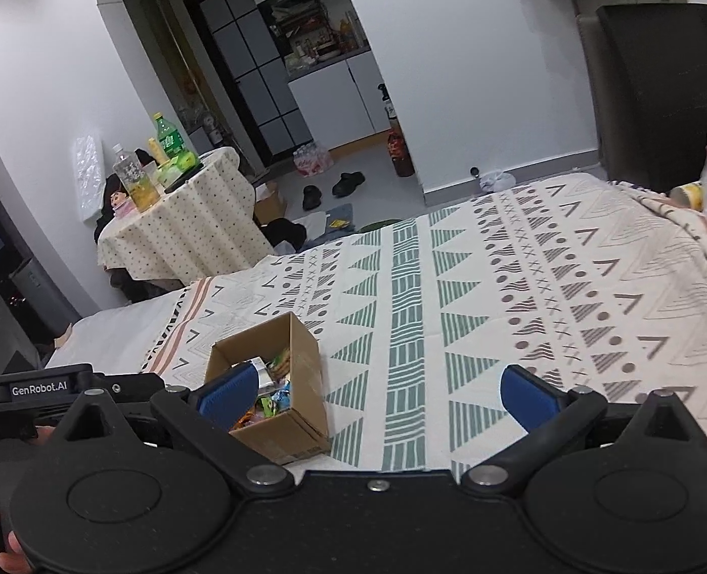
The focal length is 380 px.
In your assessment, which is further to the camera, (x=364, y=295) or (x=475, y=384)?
(x=364, y=295)

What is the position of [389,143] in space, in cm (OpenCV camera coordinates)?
(19.6, -81.5, 202.2)

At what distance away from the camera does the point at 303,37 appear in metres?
2.65

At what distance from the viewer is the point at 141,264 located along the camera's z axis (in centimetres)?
106.1

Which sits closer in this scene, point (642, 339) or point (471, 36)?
point (642, 339)

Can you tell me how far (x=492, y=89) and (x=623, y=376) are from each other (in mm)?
1446

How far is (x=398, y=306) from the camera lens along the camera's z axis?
24.97 inches

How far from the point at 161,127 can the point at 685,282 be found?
1.45m

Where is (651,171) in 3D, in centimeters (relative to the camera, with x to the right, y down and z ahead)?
(60.1, -23.2, 55.8)

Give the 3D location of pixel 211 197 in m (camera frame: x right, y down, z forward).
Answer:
(-0.450, -0.276, 1.105)

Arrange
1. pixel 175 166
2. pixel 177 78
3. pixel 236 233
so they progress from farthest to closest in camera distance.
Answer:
pixel 177 78 → pixel 236 233 → pixel 175 166

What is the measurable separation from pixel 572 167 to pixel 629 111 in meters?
1.11

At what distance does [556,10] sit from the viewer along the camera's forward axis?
1.08 metres

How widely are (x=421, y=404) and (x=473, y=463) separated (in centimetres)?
11.0

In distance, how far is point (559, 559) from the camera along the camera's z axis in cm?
3.5

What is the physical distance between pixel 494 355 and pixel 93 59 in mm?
2198

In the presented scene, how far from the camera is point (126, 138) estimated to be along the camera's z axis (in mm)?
1651

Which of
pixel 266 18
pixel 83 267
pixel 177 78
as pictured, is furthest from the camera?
pixel 177 78

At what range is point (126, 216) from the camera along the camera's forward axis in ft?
3.62

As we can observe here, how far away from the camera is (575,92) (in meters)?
1.31

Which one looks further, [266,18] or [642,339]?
[266,18]

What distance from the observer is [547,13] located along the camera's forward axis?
3.628ft

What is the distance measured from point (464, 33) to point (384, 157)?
50.24 inches
